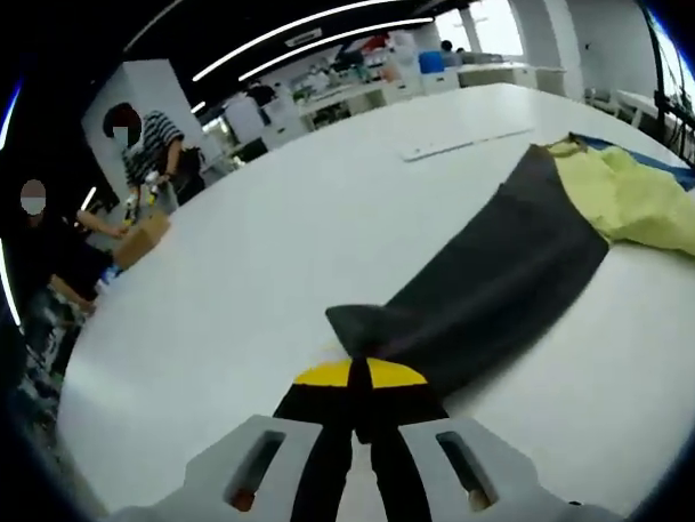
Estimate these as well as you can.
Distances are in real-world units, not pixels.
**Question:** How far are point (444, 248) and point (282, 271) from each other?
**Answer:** 17.9 cm

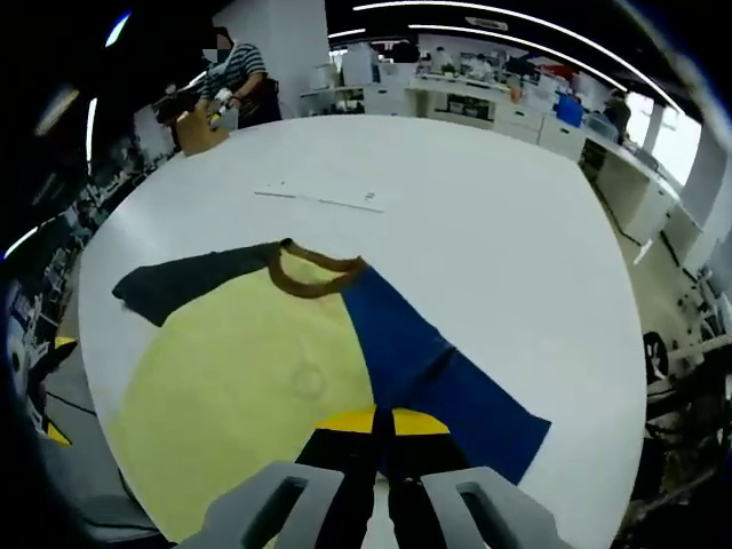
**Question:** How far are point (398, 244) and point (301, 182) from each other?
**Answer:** 26.9 cm

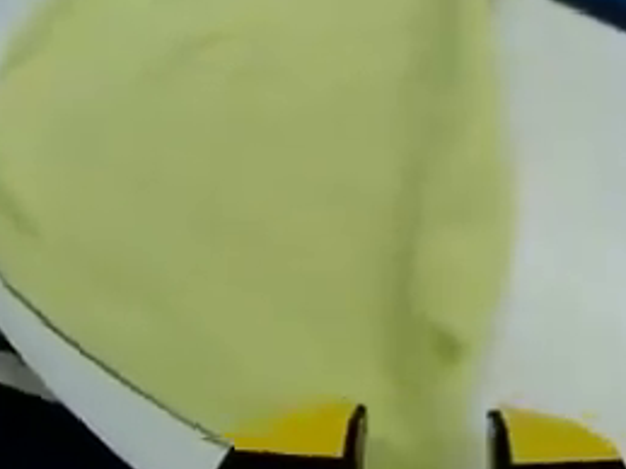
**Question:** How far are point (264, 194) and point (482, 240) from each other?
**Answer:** 7.9 cm

